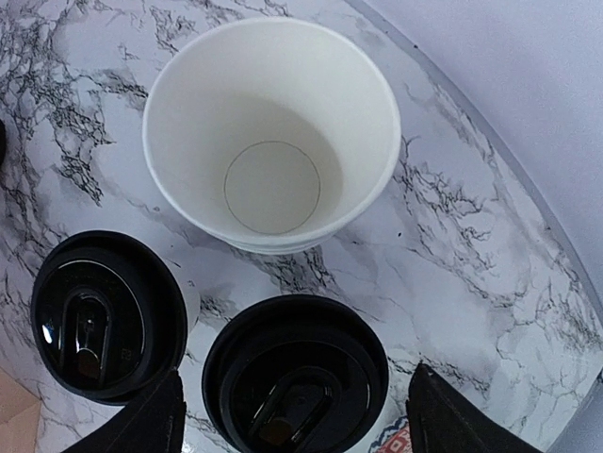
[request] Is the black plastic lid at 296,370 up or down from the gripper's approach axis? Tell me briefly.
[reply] It's down in the gripper's frame.
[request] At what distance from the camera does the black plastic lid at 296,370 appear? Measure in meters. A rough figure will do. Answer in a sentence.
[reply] The z-distance from the camera to the black plastic lid at 296,370 is 0.13 meters.
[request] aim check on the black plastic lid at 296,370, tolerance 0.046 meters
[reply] yes
